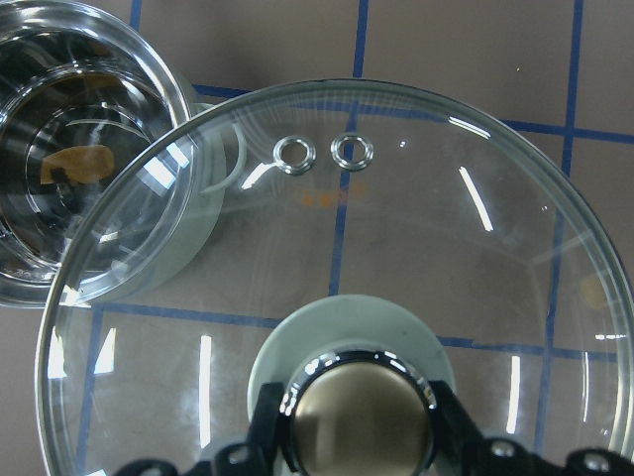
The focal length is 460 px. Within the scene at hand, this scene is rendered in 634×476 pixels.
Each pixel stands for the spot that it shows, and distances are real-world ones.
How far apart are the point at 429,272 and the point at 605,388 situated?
10.55 inches

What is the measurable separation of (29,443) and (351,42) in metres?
0.538

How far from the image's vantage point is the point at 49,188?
0.440 meters

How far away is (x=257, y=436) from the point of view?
121 millimetres

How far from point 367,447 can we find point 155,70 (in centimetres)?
32.3

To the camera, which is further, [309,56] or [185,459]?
[309,56]

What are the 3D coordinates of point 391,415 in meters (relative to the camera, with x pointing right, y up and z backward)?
(0.020, -0.051, -0.130)

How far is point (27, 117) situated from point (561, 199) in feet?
1.506

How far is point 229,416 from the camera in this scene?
0.228 m

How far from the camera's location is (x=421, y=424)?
0.129m

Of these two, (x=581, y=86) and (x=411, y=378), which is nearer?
(x=411, y=378)

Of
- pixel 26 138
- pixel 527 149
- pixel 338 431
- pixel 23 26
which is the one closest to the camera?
pixel 338 431

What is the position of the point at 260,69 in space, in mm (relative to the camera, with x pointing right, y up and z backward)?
(-67, 175, -485)

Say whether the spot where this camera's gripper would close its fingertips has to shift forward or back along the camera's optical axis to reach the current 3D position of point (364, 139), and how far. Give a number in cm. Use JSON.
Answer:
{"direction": "forward", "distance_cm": 5.1}

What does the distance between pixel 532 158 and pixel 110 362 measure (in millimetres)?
207

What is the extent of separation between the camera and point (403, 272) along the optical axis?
44.7 cm

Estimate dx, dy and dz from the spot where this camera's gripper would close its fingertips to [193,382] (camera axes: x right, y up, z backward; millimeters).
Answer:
(-75, -13, -68)

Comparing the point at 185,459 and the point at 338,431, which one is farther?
the point at 185,459

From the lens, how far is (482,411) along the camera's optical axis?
0.442 meters

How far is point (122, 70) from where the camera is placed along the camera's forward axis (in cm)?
40.5

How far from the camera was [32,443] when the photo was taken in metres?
0.470

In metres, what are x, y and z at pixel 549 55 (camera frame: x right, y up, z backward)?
(0.245, 0.195, -0.494)

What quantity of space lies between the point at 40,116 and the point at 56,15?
0.118 meters

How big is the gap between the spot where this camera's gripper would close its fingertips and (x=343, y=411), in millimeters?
31

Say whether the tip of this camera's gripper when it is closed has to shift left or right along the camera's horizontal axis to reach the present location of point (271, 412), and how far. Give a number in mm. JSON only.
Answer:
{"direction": "left", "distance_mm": 26}

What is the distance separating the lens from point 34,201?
0.436m

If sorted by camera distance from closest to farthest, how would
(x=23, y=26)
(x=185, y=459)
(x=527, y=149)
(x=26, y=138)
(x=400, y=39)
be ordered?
(x=527, y=149) → (x=185, y=459) → (x=23, y=26) → (x=26, y=138) → (x=400, y=39)
